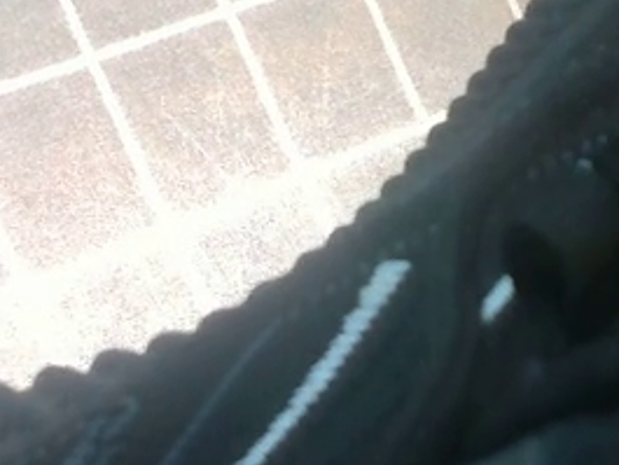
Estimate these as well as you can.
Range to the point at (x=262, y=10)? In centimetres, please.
38.2 centimetres
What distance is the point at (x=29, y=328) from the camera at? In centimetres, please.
34.9 centimetres
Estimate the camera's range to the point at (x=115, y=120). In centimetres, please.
36.5 centimetres
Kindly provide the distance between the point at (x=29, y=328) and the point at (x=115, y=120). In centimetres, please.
5.8 centimetres
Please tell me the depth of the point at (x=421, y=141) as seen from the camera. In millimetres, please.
388 millimetres
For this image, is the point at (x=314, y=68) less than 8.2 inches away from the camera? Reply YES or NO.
NO
